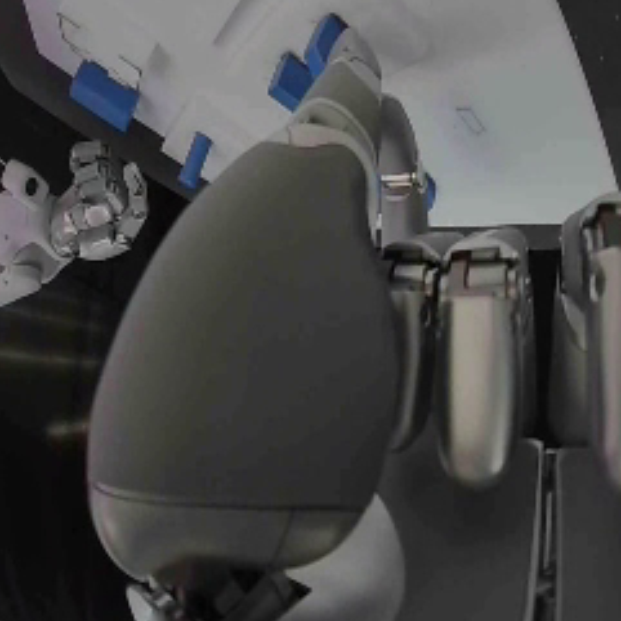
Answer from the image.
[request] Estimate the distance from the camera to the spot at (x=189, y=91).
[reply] ~0.235 m
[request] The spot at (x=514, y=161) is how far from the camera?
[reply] ~0.163 m
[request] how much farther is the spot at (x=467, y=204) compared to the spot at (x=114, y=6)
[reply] ~0.067 m
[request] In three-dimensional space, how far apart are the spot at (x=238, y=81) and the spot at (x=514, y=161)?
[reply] ~0.166 m
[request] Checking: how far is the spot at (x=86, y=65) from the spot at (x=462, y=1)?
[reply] ~0.300 m
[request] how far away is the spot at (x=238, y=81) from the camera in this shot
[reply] ~0.185 m
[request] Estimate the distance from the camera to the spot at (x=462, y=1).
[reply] ~0.093 m
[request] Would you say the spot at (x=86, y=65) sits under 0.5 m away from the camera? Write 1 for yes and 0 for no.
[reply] 1
